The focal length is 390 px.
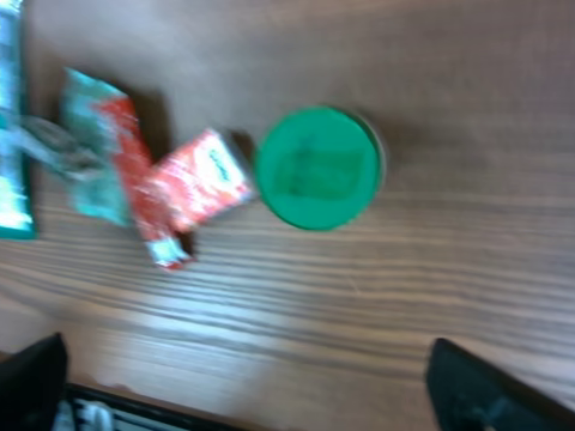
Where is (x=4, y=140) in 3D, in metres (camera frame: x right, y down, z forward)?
(-0.281, -0.074, 0.356)

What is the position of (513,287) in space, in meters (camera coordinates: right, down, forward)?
(0.149, 0.048, 0.273)

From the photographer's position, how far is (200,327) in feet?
1.173

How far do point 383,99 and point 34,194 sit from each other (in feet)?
1.163

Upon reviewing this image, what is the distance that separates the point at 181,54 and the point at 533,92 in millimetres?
244

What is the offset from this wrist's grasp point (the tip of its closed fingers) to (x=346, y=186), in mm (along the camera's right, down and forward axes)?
(40, -50, 110)

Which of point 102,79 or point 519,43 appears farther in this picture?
point 102,79

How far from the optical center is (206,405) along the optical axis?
378mm

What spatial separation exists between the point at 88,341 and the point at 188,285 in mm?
162

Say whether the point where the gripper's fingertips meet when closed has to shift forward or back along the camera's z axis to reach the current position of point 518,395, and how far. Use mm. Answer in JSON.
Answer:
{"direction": "back", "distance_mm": 25}

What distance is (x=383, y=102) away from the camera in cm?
26.9

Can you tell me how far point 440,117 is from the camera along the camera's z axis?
26.2 centimetres

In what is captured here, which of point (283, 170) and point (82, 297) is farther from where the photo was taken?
point (82, 297)

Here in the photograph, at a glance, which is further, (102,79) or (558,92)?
(102,79)

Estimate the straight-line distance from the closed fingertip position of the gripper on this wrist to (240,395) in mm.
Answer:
302

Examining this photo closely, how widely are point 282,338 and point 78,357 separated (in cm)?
25.5

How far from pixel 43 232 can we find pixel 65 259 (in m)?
0.038

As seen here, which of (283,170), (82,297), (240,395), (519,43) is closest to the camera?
(283,170)

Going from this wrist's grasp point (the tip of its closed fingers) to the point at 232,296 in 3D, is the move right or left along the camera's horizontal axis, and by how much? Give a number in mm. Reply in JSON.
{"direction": "left", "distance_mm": 38}

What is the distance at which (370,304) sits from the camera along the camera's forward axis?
304 millimetres

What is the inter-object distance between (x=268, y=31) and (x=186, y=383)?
1.080 feet

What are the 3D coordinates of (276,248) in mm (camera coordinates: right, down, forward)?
(-10, 27, 316)

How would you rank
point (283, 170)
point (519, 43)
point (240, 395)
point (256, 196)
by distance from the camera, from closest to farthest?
point (283, 170) → point (519, 43) → point (256, 196) → point (240, 395)

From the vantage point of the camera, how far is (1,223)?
39.0 cm

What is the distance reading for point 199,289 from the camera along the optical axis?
0.347m

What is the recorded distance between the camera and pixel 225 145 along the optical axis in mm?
285

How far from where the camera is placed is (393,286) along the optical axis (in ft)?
0.971
